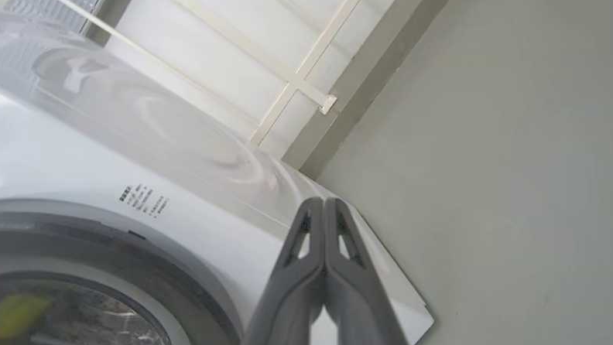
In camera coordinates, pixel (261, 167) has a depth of 26in.
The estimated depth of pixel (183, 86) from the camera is 47in.
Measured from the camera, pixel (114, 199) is 16in away.
